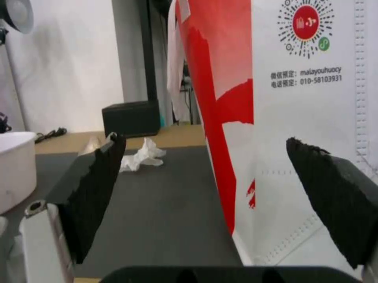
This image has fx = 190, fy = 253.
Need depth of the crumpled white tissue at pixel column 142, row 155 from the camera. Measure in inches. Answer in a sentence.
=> The crumpled white tissue at pixel column 142, row 155 is at a depth of 17.6 in.
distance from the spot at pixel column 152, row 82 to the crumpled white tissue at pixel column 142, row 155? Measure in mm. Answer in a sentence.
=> Taking depth into account, the spot at pixel column 152, row 82 and the crumpled white tissue at pixel column 142, row 155 are 591 mm apart.
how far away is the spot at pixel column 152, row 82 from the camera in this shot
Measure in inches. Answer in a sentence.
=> The depth of the spot at pixel column 152, row 82 is 38.5 in.
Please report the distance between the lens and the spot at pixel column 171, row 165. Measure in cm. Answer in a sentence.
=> The camera sees the spot at pixel column 171, row 165 at a depth of 49.5 cm.
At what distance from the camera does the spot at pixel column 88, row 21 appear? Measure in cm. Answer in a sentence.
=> Along the camera's viewing axis, the spot at pixel column 88, row 21 is 82.2 cm out.
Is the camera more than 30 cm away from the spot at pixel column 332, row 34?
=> no
